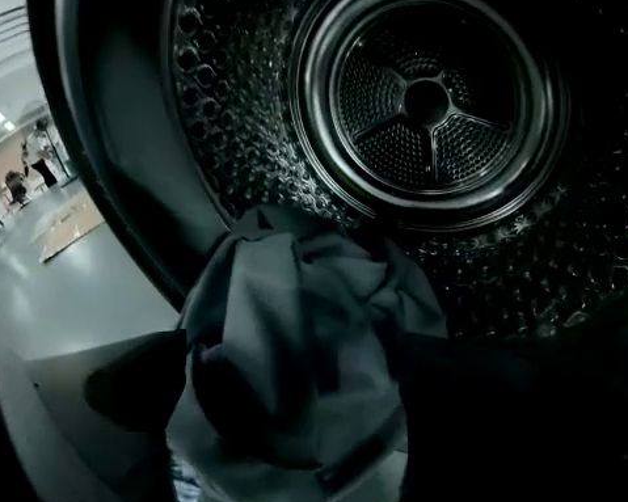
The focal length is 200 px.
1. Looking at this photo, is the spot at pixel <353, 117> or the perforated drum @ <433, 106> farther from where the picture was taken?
The spot at pixel <353, 117>, it's more distant.
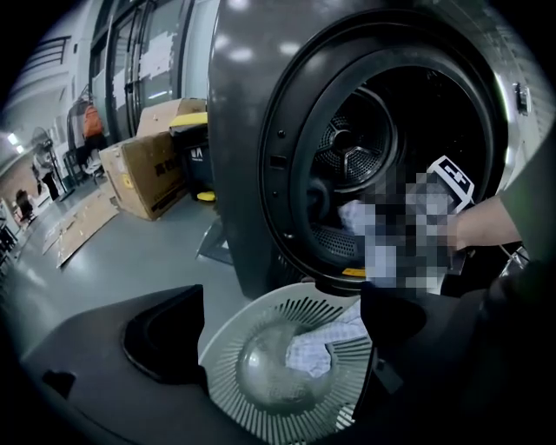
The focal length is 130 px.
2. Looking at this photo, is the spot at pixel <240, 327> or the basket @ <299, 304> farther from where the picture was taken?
The basket @ <299, 304>, it's more distant.
